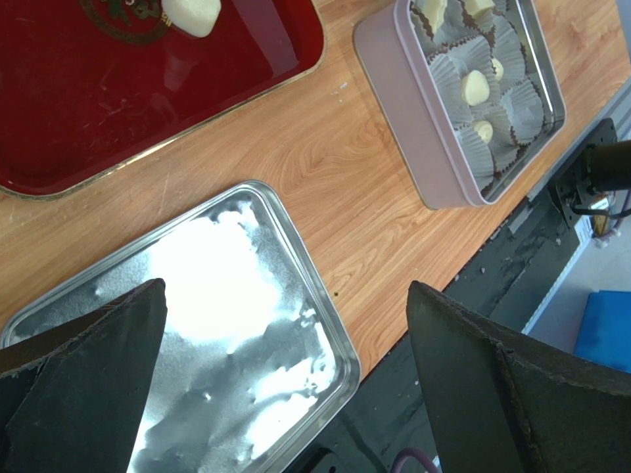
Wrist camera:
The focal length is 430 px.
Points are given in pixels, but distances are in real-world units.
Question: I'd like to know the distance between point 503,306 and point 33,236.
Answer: 439 millimetres

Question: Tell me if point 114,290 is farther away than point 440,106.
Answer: no

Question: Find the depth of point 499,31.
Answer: 424 millimetres

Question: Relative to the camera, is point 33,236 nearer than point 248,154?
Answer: yes

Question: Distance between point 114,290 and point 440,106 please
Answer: 269 millimetres

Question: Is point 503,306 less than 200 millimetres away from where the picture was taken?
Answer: no

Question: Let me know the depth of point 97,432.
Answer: 92 millimetres

